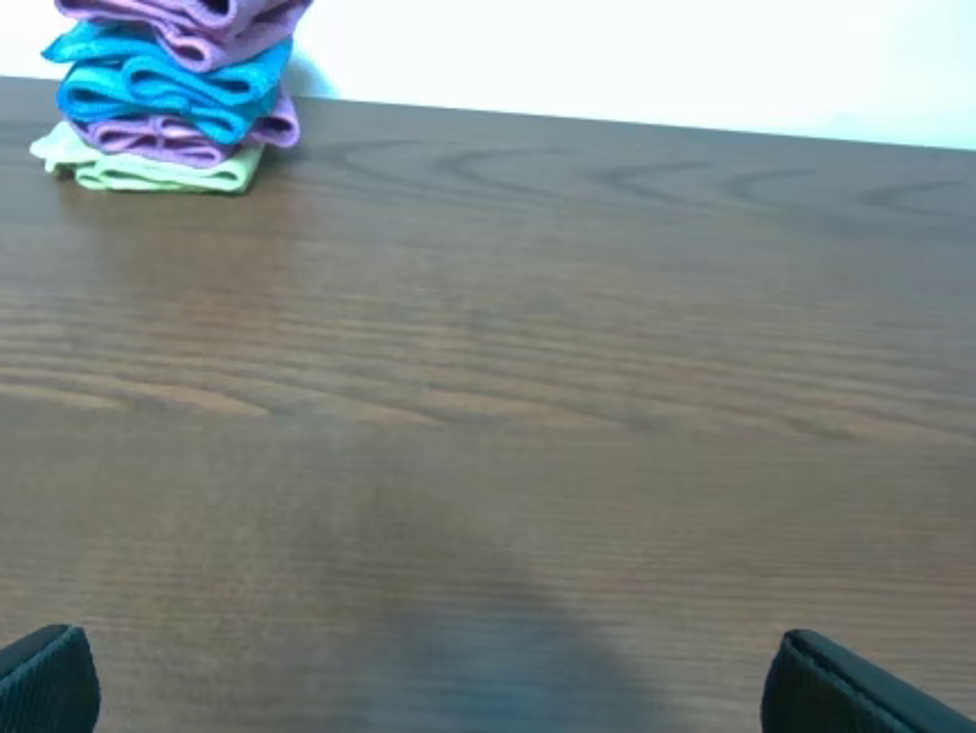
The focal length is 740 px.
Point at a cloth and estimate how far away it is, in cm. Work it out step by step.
Position in the image: (120, 172)
Opposite edges: (30, 150), (251, 175)
Size in pixels = sqrt((251 - 30)**2 + (175 - 150)**2) = 222 px
Real size ~ 13.8 cm
Distance from the camera = focal length * real size / size in pixels = 740 * 13.8 / 222 = 46.0 cm
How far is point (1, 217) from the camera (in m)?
0.417
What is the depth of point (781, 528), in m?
0.297
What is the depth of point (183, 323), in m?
0.361
